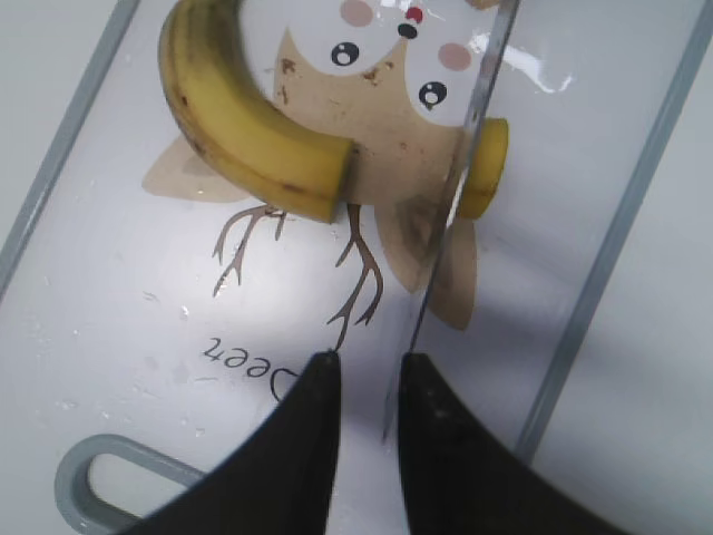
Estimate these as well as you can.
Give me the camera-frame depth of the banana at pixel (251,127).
0.191 metres.
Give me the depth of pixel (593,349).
0.228 metres.
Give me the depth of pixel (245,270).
0.221 metres.
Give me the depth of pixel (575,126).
0.225 metres.
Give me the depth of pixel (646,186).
0.228 metres.
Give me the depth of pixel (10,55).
0.223 metres.
